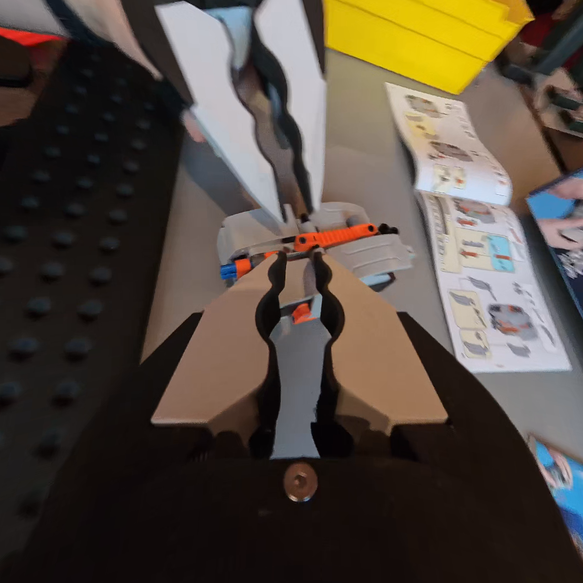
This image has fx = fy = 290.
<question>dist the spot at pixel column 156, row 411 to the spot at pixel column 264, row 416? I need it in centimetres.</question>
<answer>Somewhere around 2.6 centimetres.</answer>
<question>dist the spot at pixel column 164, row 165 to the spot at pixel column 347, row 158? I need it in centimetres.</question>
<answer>Somewhere around 17.9 centimetres.</answer>
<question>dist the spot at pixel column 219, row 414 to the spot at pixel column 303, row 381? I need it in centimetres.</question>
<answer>Somewhere around 14.0 centimetres.</answer>
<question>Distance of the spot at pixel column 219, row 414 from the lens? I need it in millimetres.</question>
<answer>Its depth is about 67 millimetres.</answer>
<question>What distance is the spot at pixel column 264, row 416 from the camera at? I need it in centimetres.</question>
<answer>7.7 centimetres from the camera.</answer>
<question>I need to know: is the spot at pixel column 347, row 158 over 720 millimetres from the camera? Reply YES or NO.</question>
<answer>NO</answer>
